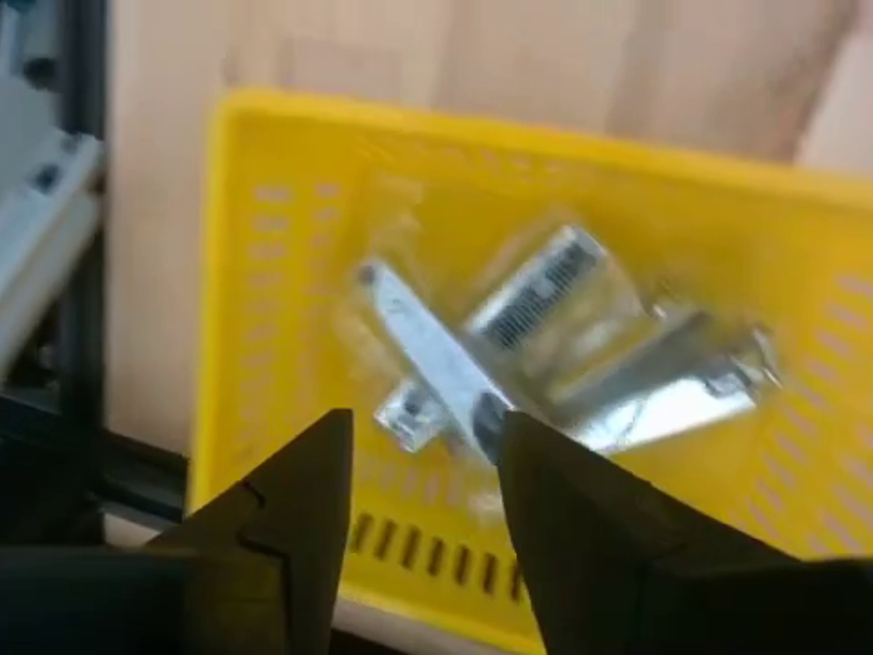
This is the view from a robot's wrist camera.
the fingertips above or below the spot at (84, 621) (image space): above
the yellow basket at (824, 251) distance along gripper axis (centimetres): 4
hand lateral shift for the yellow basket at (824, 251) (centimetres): right: 9
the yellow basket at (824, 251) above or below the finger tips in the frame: above
